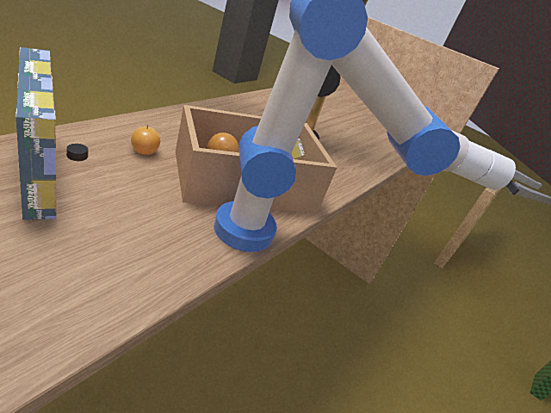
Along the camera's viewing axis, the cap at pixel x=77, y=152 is 32.8 inches out.
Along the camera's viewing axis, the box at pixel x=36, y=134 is 23.3 inches out.
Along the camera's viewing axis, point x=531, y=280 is 101.5 inches out.
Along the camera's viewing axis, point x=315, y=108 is 44.8 inches out.
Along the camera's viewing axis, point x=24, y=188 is 25.0 inches out.
